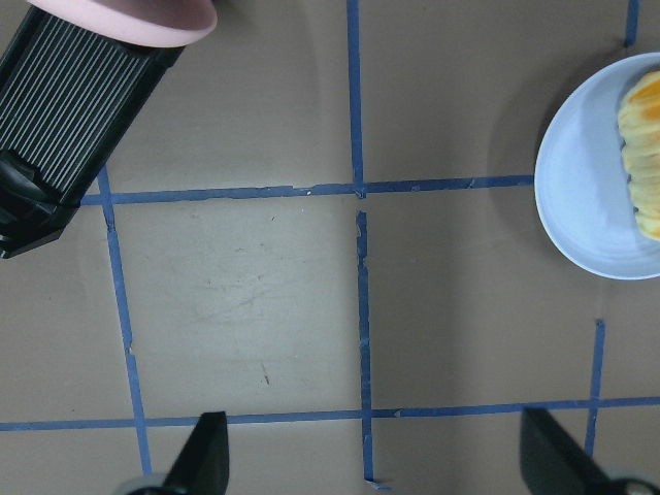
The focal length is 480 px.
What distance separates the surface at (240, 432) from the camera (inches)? 20.1 inches
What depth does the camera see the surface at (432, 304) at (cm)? 47.8 centimeters
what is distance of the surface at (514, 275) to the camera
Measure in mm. 472 millimeters
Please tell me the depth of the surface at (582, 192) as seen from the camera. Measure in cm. 44.7 centimeters
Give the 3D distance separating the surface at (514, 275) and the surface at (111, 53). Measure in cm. 41.3 centimeters
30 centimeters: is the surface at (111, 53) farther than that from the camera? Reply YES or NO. YES
